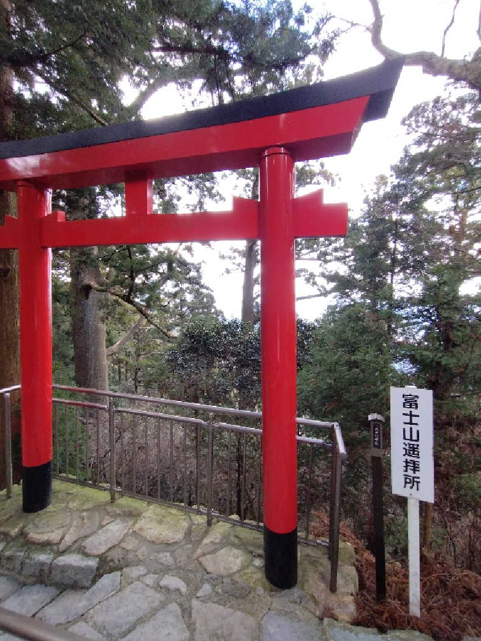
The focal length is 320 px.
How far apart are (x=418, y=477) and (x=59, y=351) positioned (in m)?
11.5

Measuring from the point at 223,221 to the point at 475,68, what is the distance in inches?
223

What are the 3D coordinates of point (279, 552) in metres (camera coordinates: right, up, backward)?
(0.29, -1.74, -2.37)

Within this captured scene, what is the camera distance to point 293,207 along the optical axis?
2374 mm

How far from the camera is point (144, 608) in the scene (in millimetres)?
2200

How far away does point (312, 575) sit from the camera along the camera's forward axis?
2.48 meters

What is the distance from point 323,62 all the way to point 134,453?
18.6 ft

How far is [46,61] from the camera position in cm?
377

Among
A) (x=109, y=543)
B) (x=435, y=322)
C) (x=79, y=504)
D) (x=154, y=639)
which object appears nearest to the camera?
(x=154, y=639)

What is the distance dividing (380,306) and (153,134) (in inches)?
167

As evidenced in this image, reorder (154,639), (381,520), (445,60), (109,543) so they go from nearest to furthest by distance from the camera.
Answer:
(154,639), (381,520), (109,543), (445,60)

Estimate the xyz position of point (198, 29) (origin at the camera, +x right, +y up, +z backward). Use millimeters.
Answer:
(-563, 3888, -4205)

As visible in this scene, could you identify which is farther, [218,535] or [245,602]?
[218,535]

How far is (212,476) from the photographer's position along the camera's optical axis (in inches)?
117

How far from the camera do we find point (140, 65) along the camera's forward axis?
421cm

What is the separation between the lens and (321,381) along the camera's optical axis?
507cm

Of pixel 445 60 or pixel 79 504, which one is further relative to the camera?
pixel 445 60

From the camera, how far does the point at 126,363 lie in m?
13.0

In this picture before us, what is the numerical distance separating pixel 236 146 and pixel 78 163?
146 cm

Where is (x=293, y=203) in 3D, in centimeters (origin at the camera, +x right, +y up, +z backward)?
(40, 88, -237)

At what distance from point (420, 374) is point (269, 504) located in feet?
10.5

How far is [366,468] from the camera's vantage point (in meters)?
4.93

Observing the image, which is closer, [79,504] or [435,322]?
[79,504]
